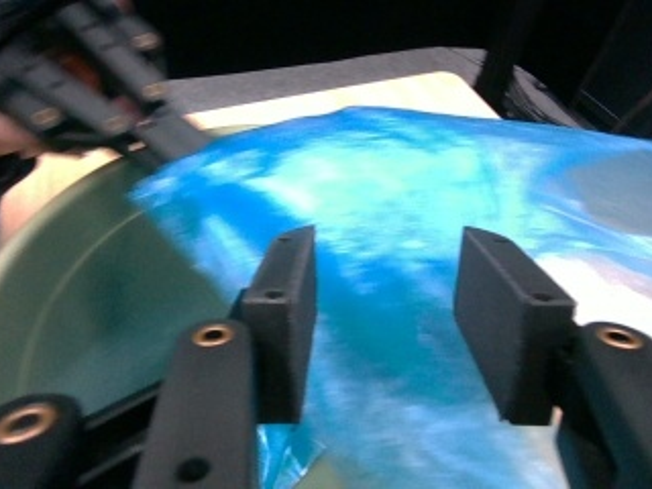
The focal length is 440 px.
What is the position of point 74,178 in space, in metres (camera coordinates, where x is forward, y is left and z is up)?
(0.492, 0.275, 0.072)

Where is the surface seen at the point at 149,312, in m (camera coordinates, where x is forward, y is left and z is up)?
(0.257, 0.101, -0.039)

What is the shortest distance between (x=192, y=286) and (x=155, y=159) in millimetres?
103

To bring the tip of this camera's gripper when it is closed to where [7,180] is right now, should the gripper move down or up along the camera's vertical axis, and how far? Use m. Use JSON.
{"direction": "up", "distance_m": 0.046}

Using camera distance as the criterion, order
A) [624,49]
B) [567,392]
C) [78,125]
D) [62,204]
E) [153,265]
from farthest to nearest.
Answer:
1. [624,49]
2. [153,265]
3. [62,204]
4. [78,125]
5. [567,392]

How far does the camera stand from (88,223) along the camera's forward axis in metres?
0.217

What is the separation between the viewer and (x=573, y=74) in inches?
59.97

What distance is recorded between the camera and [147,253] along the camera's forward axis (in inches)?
9.78

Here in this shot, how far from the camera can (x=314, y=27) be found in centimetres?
148.3

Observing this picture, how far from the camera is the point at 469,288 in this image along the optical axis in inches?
3.82

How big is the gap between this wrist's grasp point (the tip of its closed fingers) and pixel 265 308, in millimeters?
46

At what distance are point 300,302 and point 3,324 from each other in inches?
6.11

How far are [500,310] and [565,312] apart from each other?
0.012 m

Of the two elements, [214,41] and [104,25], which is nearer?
[104,25]

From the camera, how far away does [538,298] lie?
0.239 ft

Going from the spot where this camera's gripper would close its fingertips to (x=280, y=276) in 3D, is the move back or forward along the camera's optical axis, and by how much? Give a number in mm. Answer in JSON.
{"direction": "back", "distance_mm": 31}

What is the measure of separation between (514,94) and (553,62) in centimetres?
17.9

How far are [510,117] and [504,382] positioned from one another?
1.705m

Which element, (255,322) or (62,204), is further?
(62,204)

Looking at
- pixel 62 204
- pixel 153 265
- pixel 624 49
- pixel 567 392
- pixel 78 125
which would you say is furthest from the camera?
pixel 624 49

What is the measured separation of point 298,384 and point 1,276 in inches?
6.16

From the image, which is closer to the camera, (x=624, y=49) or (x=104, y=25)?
(x=104, y=25)

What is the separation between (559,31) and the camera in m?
1.527

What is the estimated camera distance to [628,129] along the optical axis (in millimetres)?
1400

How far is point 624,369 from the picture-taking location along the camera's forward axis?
0.059 m

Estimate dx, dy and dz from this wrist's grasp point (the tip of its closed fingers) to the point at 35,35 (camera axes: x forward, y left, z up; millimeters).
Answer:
(59, 124, 88)

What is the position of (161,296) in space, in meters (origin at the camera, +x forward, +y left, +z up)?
(0.260, 0.095, -0.030)
